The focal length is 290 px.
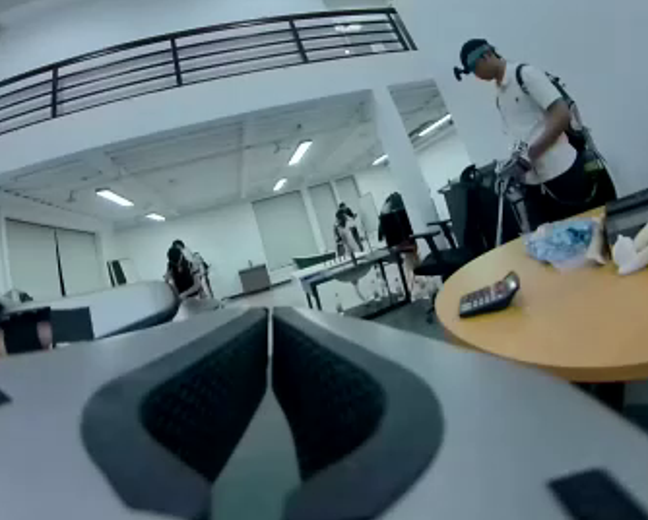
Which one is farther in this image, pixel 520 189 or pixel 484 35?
pixel 484 35

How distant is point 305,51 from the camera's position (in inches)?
109.75

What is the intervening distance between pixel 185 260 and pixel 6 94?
3.093 m

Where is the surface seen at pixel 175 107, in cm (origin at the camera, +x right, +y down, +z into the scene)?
(-144.6, -143.8, 234.2)

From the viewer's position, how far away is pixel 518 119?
1378mm

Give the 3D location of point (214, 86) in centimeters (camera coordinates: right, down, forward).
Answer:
(-107.5, -170.2, 242.0)

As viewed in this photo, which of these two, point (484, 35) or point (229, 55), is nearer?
point (484, 35)

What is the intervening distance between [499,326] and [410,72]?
11.182 feet

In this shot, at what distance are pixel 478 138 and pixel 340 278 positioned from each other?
204.8cm

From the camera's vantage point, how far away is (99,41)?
2143mm

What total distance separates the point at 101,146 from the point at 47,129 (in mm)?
730

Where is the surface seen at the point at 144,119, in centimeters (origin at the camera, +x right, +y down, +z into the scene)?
(-175.0, -129.9, 227.4)

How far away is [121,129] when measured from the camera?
7.298 ft

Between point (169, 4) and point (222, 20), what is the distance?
2.526 ft

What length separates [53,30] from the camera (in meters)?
1.921

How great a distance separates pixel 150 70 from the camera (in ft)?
7.674

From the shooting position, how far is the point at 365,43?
117.26 inches

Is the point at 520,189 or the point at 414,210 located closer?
the point at 520,189

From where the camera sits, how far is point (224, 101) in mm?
2463

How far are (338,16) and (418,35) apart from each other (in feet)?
3.460

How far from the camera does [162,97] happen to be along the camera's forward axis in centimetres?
229.0
